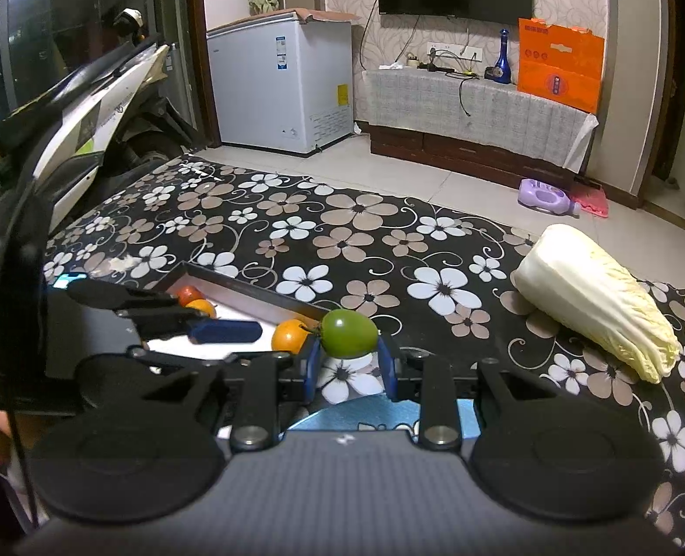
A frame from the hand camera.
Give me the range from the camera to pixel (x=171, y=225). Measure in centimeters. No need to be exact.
~45 cm
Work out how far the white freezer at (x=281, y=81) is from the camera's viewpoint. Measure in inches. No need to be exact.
~62 in
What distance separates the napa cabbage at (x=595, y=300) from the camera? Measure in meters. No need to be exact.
~0.22 m
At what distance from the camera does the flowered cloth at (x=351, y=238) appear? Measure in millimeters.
~398 mm
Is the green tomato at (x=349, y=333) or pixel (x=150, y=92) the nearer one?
the green tomato at (x=349, y=333)
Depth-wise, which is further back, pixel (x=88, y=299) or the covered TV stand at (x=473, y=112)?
the covered TV stand at (x=473, y=112)
